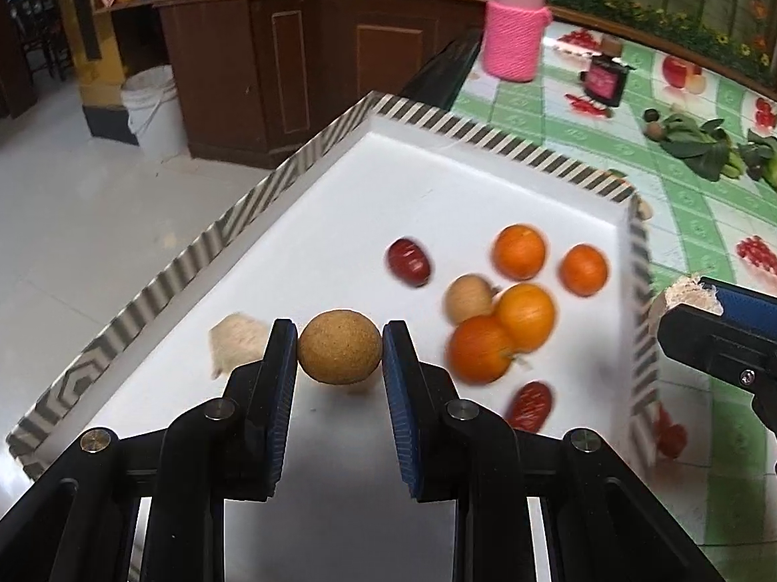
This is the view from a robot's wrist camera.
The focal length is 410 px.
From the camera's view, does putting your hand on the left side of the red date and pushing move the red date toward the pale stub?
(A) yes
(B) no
B
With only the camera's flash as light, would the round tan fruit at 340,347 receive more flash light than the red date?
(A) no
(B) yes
B
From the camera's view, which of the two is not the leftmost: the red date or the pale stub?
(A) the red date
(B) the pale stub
A
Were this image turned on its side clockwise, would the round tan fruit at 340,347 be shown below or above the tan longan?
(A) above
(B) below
A
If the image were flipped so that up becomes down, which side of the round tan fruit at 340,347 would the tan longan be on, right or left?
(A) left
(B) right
B
